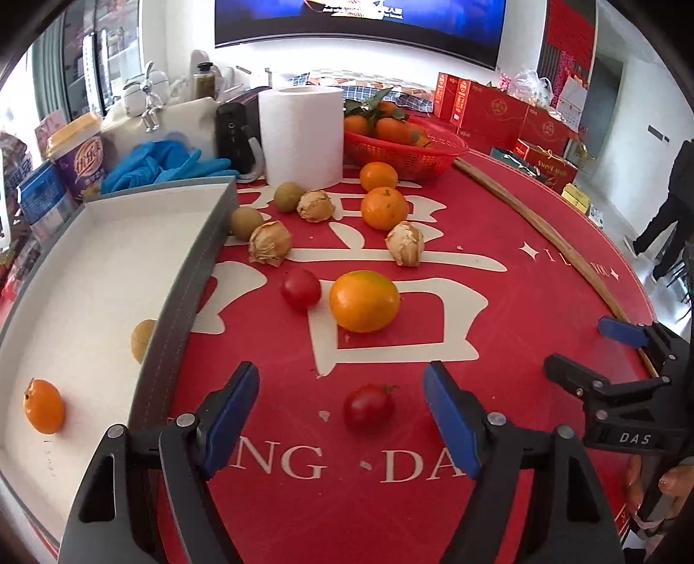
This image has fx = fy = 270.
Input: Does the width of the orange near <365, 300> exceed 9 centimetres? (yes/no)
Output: No
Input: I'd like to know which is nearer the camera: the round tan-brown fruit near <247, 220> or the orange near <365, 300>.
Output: The orange
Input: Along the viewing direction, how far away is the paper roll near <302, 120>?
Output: Around 18.8 centimetres
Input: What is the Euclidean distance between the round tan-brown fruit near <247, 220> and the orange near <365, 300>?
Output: Around 10.9 centimetres
